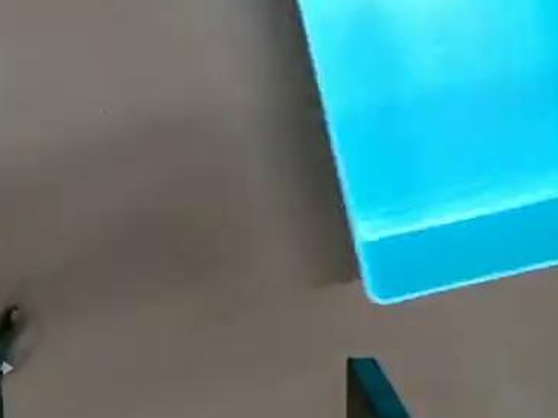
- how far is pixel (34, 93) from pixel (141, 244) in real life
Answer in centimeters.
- 16.3 cm
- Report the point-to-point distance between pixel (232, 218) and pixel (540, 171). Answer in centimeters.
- 26.7 cm
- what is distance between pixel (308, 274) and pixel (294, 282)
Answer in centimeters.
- 1.4 cm
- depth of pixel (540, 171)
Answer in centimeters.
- 52.7 cm
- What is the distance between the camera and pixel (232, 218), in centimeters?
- 52.2 cm
